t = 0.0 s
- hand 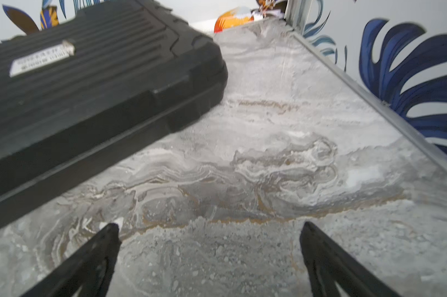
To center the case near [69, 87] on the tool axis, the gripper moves 12.9 centimeters to the left and 4.5 centimeters up.
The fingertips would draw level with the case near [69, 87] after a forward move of 10.0 centimeters.
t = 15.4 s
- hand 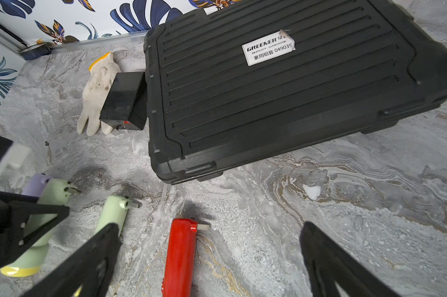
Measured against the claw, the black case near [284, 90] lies right.
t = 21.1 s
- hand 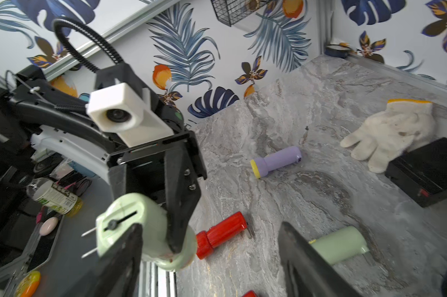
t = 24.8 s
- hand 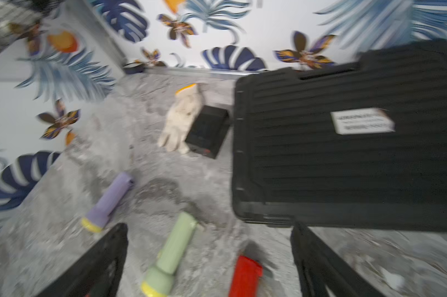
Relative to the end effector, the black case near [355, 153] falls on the right.
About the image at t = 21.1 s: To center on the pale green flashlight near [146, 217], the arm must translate left.
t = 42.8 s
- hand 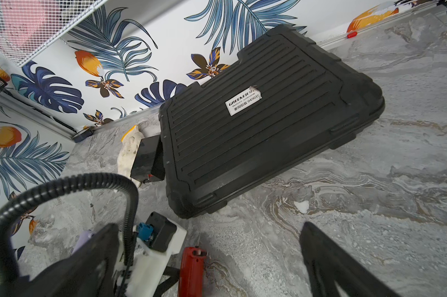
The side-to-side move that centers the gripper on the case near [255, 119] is 7.5 centimeters to the right.
